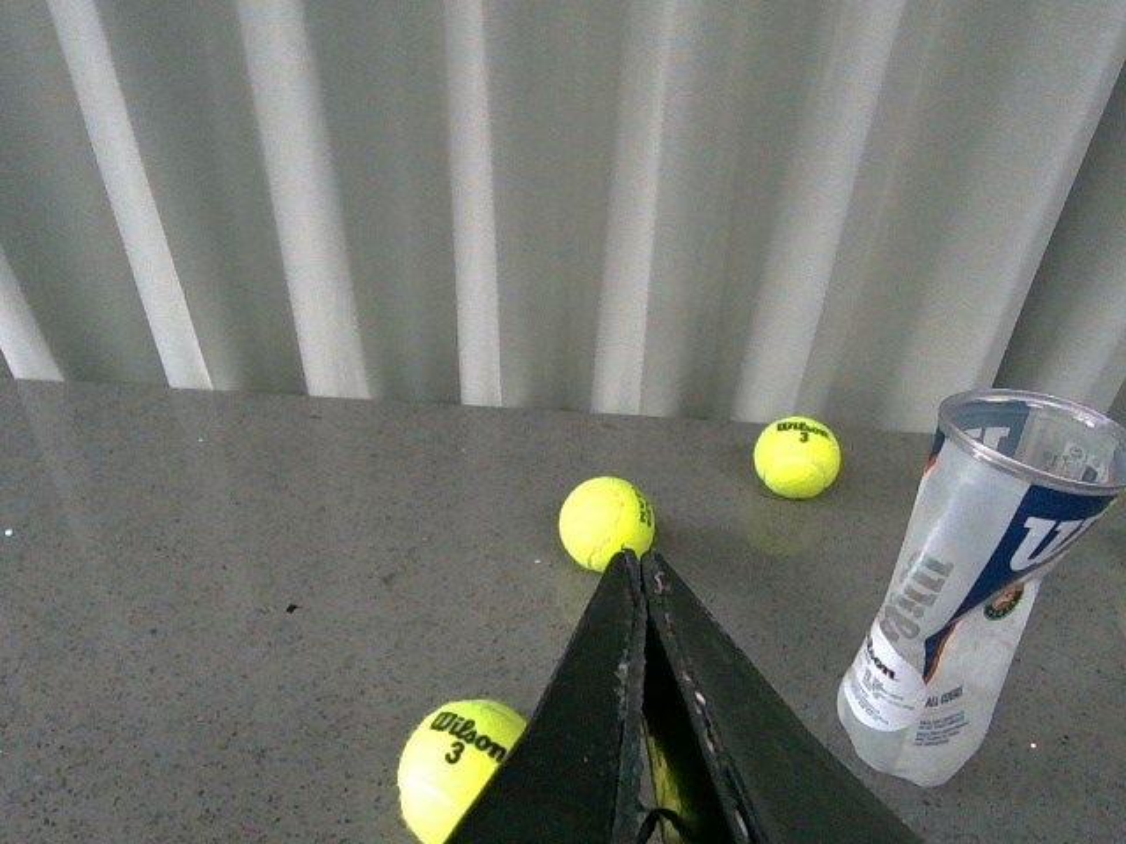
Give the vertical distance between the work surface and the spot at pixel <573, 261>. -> 0.152 meters.
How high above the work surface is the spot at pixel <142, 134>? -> 0.247 meters.
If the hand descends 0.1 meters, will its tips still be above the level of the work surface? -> Yes.
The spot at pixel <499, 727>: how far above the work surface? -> 0.062 meters.
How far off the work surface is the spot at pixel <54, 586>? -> 0.000 meters.
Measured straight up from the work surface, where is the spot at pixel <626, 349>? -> 0.074 meters.
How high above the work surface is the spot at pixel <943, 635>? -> 0.111 meters.
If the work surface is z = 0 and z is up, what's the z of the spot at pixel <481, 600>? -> 0.000 meters.
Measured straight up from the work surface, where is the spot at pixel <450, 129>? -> 0.261 meters.
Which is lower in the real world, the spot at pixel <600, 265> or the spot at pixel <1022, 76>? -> The spot at pixel <600, 265>.
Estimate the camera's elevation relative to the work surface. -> 0.343 meters.
